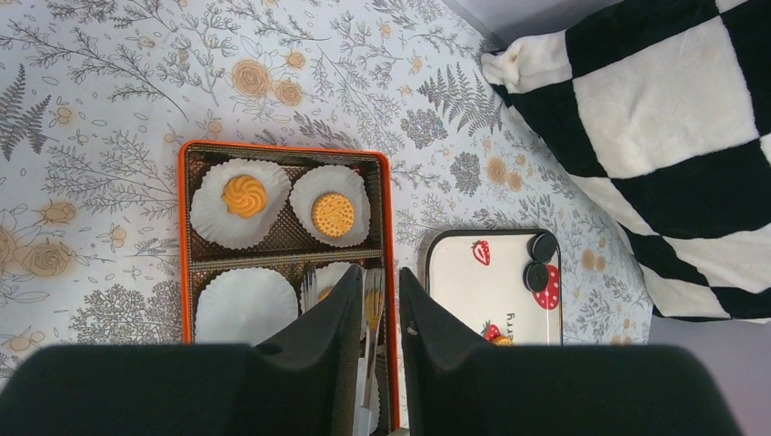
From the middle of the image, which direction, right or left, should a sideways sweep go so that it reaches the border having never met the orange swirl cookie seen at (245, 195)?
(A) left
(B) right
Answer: (B)
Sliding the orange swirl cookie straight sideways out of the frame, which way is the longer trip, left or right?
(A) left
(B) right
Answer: (B)
